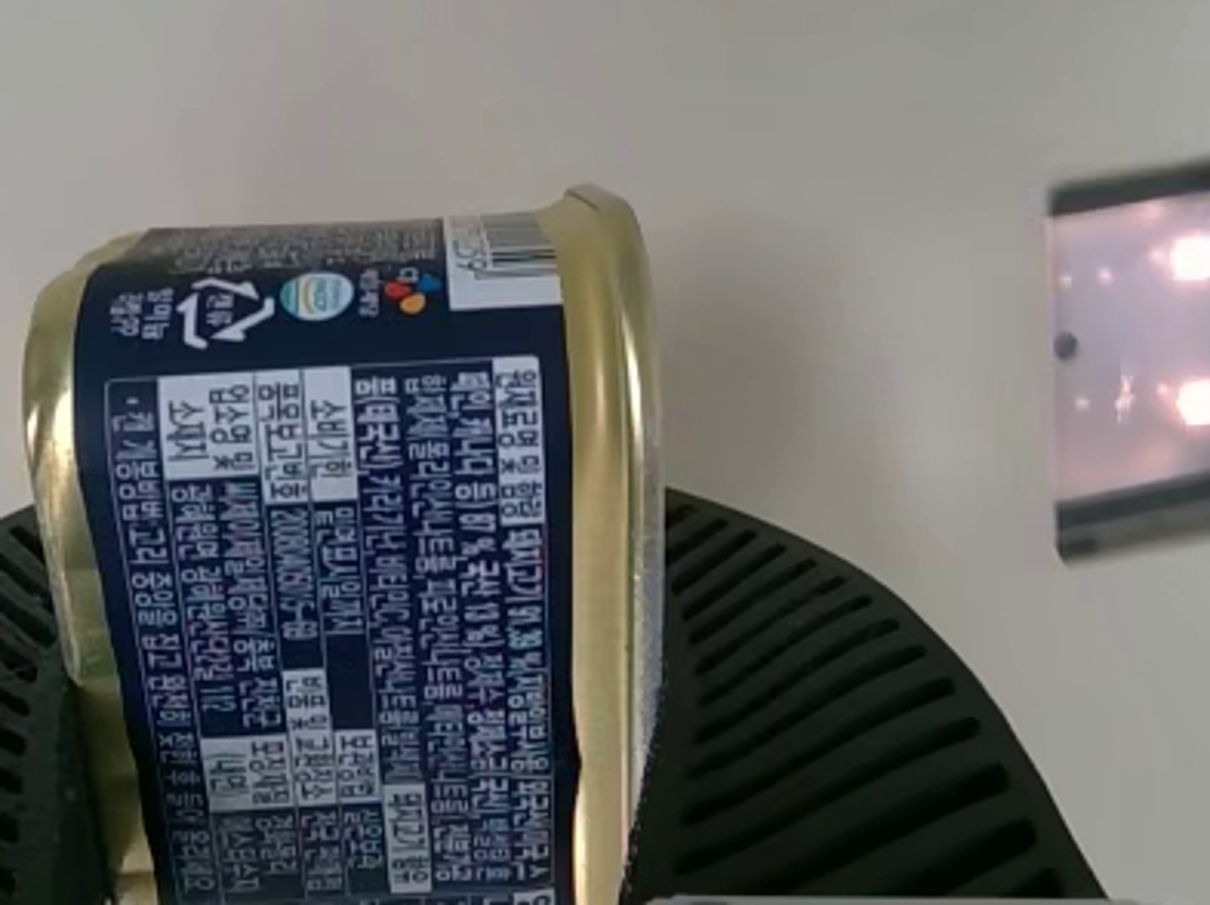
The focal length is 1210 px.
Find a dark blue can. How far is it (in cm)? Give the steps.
Pixel: (343, 709)
Edges: (87, 694), (658, 654)
Size in pixels = sqrt((658 - 87)^2 + (694 - 654)^2) = 572 px
Actual size ≈ 4.4 cm
Distance = focal length * actual size / size in pixels = 1210 * 4.4 / 572 = 9.3 cm
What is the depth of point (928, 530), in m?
0.192
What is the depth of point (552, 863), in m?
0.100
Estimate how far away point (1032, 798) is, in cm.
8.1
